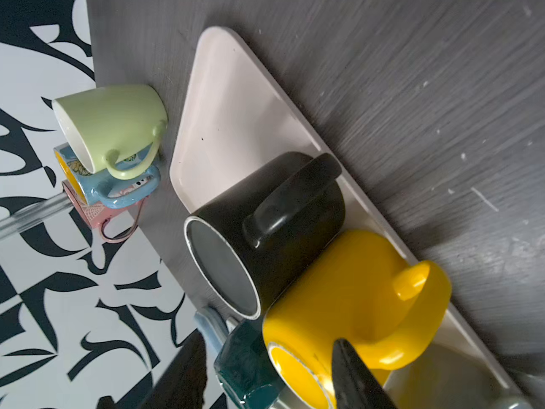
How far forward of the tool tip is the light green cup, along the tool axis?
Answer: About 25.4 centimeters
Please estimate the fingertips' distance from the black mug located at (262, 231).
Answer: About 7.1 centimeters
What distance separates the tray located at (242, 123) from the camera?
Answer: About 26.3 centimeters
Robot self-check: advance 50 centimeters in gripper direction; still short of the blue mug located at (96, 186)? Reply YES or NO.
Answer: NO
Where do I need to move, side to side and up and down, to be pointing at the tray?
Answer: Left: 2.1 centimeters, then up: 2.1 centimeters
sideways + vertical offset from gripper axis to the light green cup
Answer: Left: 16.7 centimeters, then up: 1.1 centimeters
which way to nudge the arm for the blue mug located at (96, 186), left or right
Answer: Left
